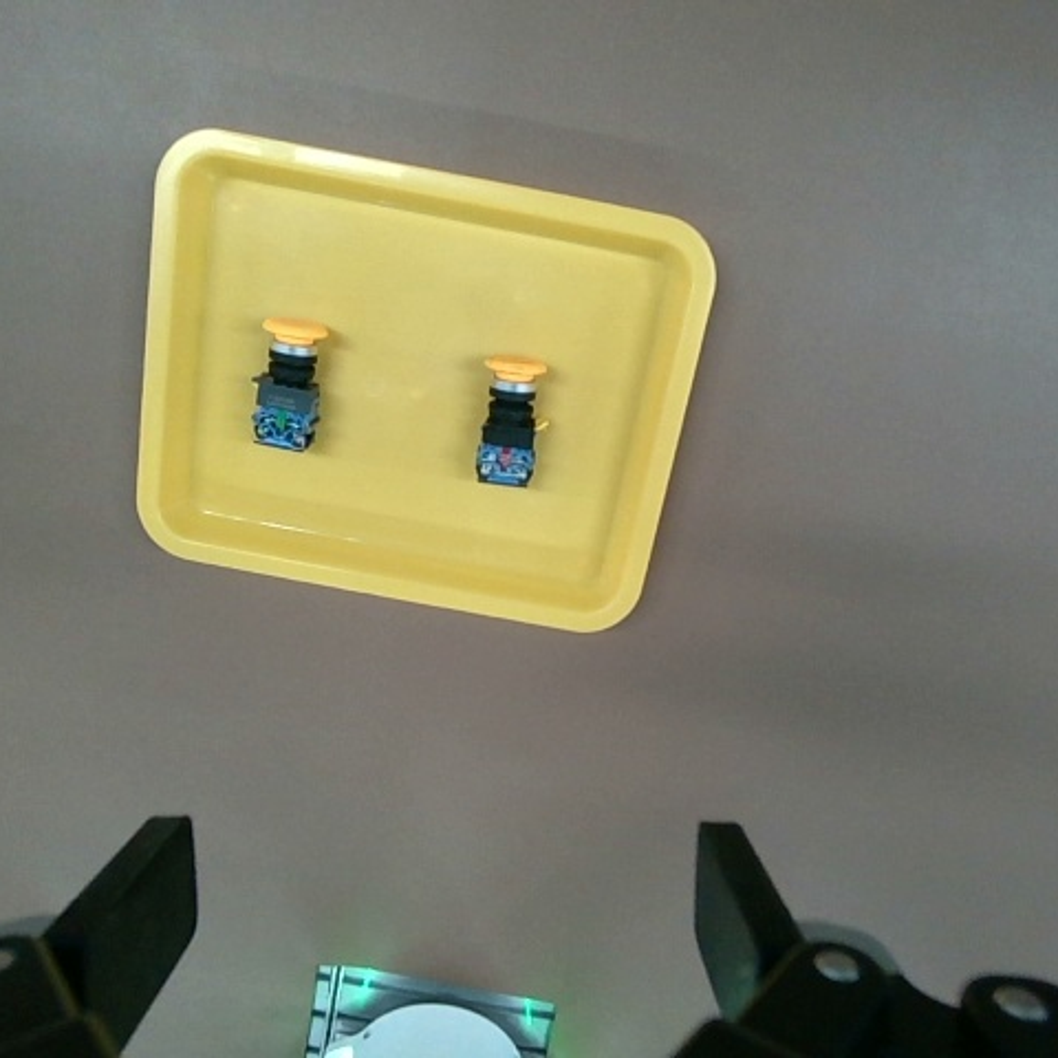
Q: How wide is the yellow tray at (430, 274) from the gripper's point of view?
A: ~33.2 cm.
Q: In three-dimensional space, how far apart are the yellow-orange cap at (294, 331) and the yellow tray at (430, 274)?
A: ~9.2 cm.
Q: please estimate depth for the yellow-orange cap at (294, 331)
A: ~52.1 cm.
